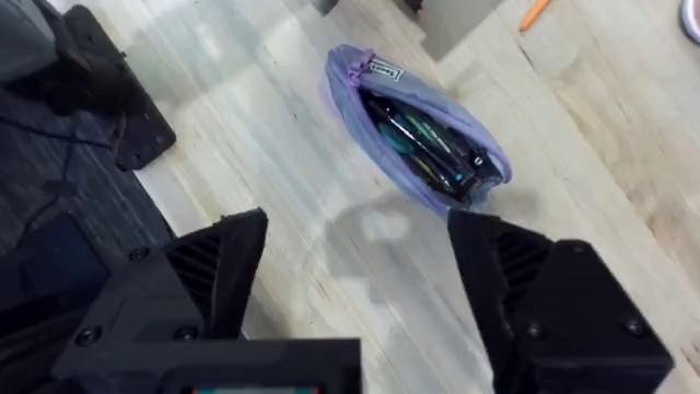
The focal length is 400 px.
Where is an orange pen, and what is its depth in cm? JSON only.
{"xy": [523, 26], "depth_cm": 42.7}
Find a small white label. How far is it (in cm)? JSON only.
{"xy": [383, 69], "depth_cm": 39.9}
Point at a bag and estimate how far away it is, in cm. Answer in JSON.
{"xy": [358, 70], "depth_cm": 36.1}
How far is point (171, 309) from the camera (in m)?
0.120
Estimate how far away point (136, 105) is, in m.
0.476
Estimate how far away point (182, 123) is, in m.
0.481
